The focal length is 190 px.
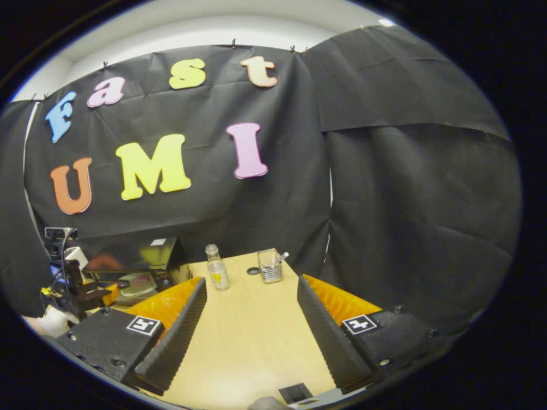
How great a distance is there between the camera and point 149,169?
0.66m

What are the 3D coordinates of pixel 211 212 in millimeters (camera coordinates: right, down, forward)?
(-276, 38, 776)

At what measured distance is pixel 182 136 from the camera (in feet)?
2.27

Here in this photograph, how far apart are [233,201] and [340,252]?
2.166ft

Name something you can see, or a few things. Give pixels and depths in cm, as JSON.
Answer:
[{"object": "wooden table", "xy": [247, 341], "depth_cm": 32.2}, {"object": "oven", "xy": [139, 256], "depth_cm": 42.7}]

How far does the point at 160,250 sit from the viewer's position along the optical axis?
18.58 inches

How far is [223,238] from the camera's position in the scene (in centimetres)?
81.4

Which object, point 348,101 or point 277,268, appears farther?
point 348,101

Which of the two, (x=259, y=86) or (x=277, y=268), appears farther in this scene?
(x=259, y=86)

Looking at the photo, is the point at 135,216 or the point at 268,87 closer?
the point at 135,216

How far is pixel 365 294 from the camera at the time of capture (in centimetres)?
76.7

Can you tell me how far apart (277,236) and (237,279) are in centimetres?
36.7

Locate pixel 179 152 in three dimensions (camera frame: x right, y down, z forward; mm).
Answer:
(-408, -271, 699)

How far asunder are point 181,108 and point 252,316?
3.214 ft

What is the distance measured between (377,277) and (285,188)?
68.0 cm

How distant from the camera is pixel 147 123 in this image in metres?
0.62

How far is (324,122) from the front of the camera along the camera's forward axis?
2.858ft

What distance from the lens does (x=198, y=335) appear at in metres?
0.33
